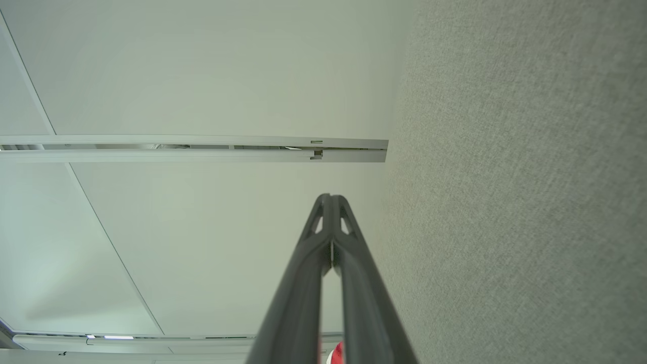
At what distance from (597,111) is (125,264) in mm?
1122

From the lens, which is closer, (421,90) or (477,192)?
(477,192)

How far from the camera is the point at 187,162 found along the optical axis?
0.654 metres

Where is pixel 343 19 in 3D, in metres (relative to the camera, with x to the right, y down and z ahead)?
(0.044, -0.339, 0.529)

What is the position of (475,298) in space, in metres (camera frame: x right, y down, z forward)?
(0.120, 0.093, 0.192)

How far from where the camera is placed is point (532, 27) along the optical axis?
14.4cm

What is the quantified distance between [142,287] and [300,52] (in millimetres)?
966

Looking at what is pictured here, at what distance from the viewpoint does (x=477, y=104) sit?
0.637ft

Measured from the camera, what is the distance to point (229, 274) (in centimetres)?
87.6

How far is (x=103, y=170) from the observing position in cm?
64.9

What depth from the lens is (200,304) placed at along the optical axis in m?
0.960

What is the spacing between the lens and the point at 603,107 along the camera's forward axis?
0.351 feet

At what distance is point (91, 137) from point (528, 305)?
86.1 cm

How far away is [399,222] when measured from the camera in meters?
0.357

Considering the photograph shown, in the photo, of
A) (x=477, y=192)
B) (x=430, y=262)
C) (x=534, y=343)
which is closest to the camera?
(x=534, y=343)

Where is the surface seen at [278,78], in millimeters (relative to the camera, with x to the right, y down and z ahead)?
(-100, -229, 565)

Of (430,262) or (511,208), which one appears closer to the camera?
(511,208)

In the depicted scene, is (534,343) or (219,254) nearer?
(534,343)

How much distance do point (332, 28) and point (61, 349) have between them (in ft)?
5.494

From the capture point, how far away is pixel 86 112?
1.895 feet

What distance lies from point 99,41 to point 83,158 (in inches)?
11.88

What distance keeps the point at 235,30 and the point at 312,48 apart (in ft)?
0.539

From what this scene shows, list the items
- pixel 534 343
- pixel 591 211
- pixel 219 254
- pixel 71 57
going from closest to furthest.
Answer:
1. pixel 591 211
2. pixel 534 343
3. pixel 71 57
4. pixel 219 254
